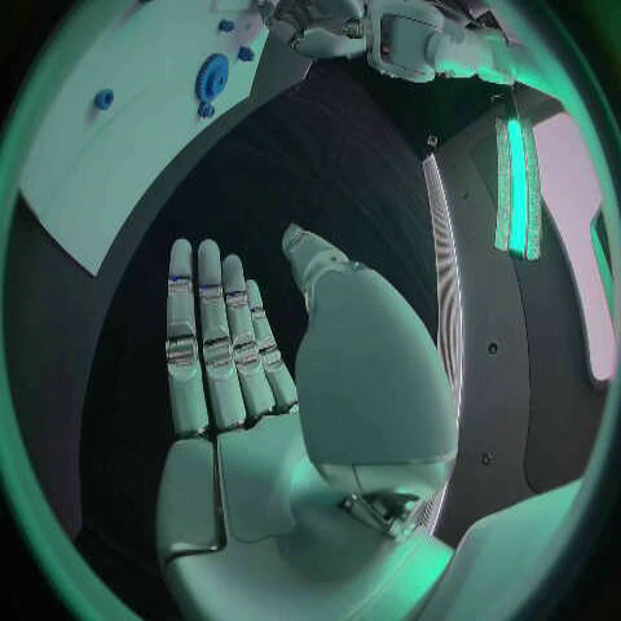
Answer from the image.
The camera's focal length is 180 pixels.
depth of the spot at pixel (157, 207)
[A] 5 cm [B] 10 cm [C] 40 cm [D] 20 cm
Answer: [D]
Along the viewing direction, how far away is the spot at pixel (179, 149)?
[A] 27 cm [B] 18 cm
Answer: [B]
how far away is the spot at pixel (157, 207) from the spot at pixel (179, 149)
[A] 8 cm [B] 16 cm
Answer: [A]
